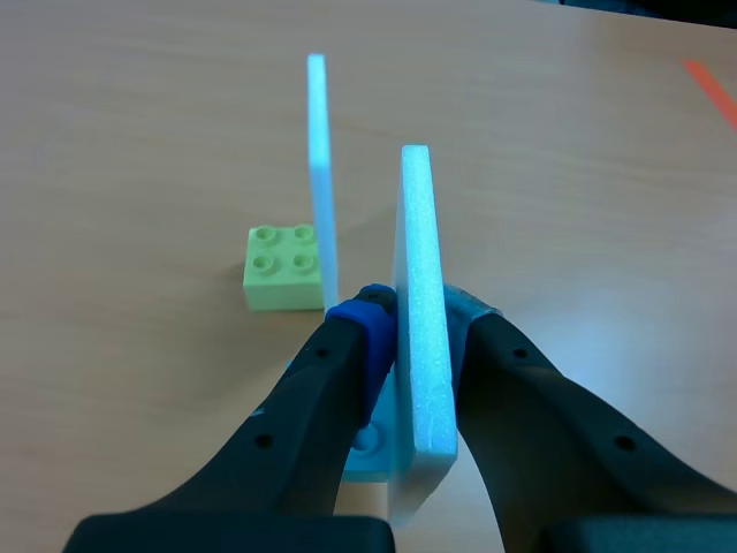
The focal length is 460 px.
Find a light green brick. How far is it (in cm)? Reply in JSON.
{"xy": [282, 279], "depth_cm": 17.8}
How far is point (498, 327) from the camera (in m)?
0.097
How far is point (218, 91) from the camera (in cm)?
28.2
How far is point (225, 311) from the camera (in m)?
0.190
